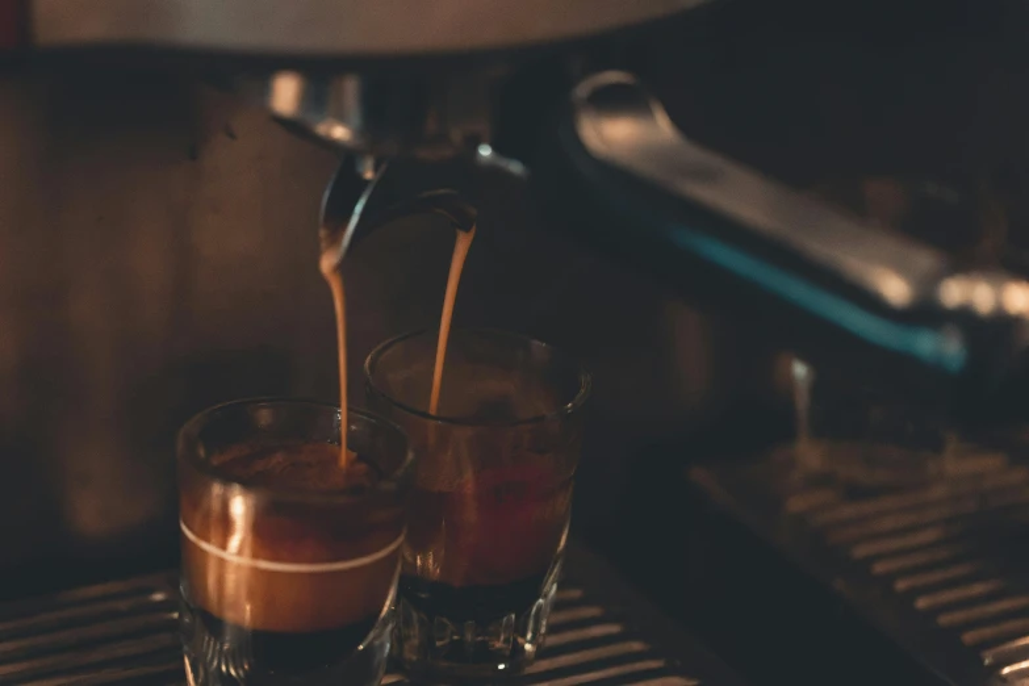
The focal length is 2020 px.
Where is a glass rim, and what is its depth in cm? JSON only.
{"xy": [291, 492], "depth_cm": 40.7}
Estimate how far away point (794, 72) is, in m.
0.553
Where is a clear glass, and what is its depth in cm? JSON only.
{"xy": [481, 496], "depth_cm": 44.1}
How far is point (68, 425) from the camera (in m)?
0.468
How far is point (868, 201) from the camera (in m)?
0.566
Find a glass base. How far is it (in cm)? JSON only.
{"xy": [281, 653], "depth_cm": 41.6}
